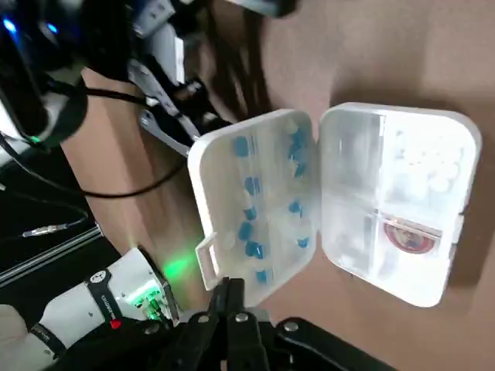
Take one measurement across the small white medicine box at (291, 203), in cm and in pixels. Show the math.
Real span ≈ 12.3 cm
Endpoints: (197, 203), (465, 205)
Span in the image = √((465 − 197)² + (205 − 203)²) = 268 px
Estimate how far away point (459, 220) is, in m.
0.135
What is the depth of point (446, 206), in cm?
13.6
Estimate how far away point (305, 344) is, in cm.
9.3
